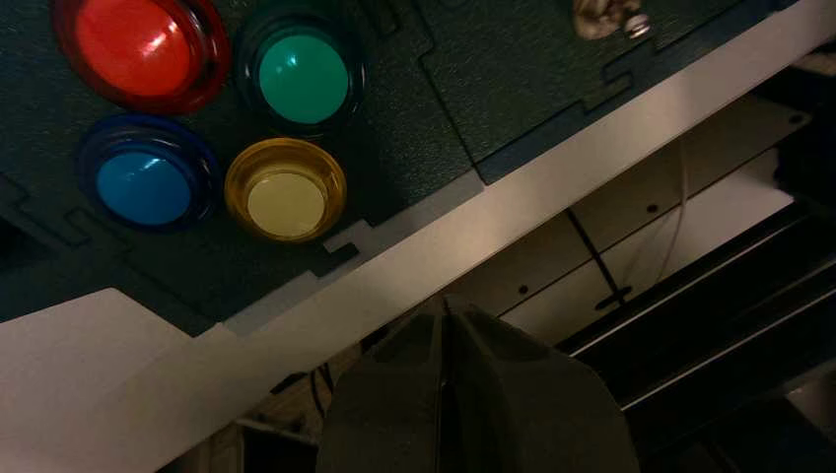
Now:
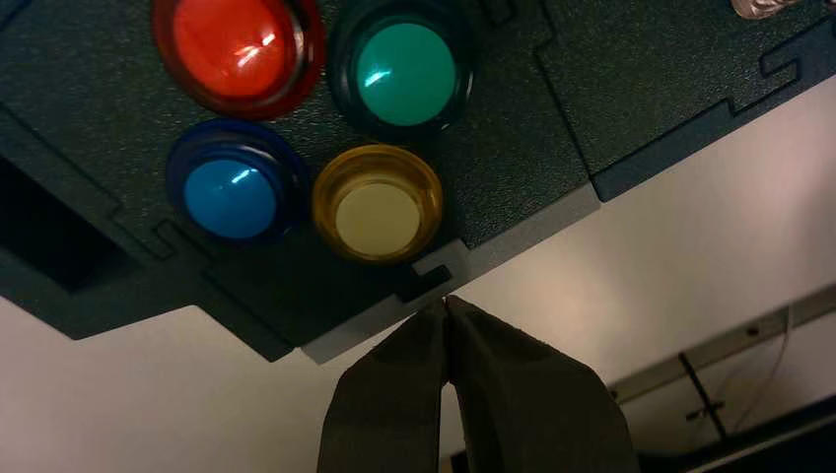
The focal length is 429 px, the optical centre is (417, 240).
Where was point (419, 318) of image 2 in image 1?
on the gripper
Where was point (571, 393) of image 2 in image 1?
on the gripper
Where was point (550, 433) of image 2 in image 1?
on the gripper
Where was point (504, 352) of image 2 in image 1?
on the gripper
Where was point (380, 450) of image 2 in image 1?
on the gripper
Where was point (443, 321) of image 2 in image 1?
on the gripper
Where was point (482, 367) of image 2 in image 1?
on the gripper
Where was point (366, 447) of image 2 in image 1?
on the gripper
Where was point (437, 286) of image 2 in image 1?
moved
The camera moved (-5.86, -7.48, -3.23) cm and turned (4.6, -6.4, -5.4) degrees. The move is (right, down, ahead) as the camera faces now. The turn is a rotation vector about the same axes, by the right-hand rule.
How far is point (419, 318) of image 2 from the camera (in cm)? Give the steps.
Match in image 1: it moves with the camera, so can't triangulate
Depth by eye ≈ 11.4 cm
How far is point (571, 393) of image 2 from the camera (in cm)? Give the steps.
Match in image 1: it moves with the camera, so can't triangulate
Depth by eye ≈ 7.5 cm
